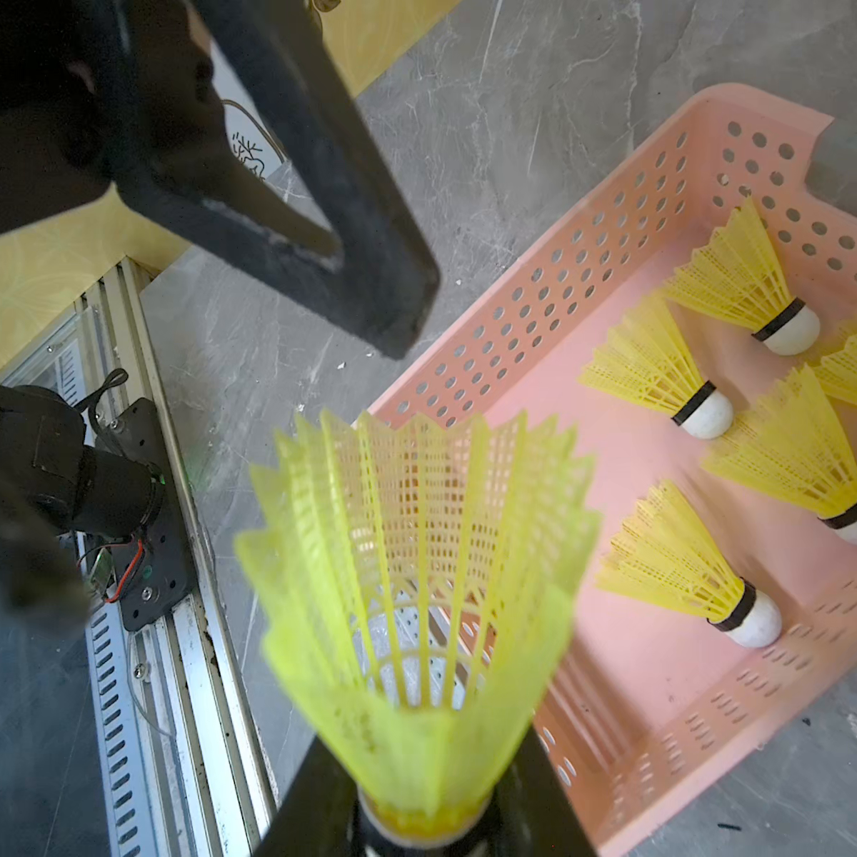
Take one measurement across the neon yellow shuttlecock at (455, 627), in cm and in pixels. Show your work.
Physical size ≈ 3.4 cm
Edge pixels: (269, 627), (570, 628)
Size in the image = √((570 - 269)² + (628 - 627)²) = 301 px
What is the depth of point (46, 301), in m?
0.584
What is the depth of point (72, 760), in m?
0.380
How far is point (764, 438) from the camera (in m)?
0.238
